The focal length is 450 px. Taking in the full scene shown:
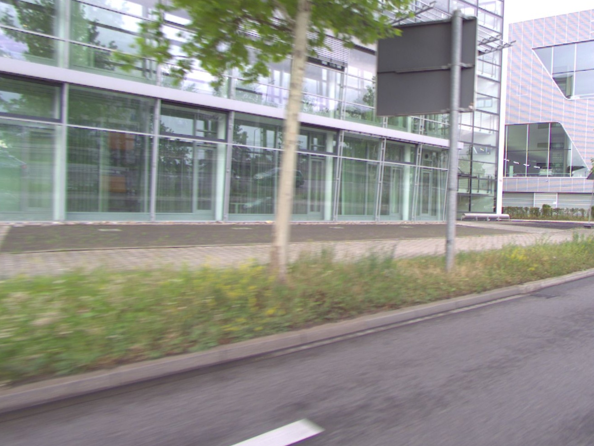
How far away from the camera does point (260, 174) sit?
3744 centimetres

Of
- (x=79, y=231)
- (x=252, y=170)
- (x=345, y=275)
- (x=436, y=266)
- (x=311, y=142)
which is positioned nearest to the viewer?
(x=345, y=275)

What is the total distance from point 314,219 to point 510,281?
37.8ft

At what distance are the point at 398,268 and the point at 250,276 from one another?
2.69 m

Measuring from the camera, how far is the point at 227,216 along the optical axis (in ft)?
54.8

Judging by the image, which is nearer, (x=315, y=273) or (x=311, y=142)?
(x=315, y=273)

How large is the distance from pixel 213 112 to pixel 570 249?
12.6 m

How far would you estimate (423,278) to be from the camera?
7609mm

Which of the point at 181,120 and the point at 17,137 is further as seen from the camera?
the point at 181,120

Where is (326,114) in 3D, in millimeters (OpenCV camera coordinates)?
(1286, -4517, 19439)

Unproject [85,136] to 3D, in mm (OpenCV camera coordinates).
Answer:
(-6372, -2523, 14185)

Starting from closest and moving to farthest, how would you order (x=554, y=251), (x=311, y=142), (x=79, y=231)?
(x=554, y=251), (x=79, y=231), (x=311, y=142)

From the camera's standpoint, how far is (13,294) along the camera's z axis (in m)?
4.88

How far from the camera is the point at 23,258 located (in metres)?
8.06

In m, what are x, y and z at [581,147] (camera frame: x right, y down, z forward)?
(33.41, -8.50, 50.29)

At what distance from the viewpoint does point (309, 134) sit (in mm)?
19836

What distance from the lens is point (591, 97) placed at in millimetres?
49535

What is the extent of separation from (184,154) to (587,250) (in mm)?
44156

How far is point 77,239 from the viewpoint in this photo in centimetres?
1003

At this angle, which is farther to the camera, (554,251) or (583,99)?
(583,99)

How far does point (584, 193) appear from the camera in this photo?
5083 cm

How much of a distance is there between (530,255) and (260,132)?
1290cm

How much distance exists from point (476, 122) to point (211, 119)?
22538 millimetres
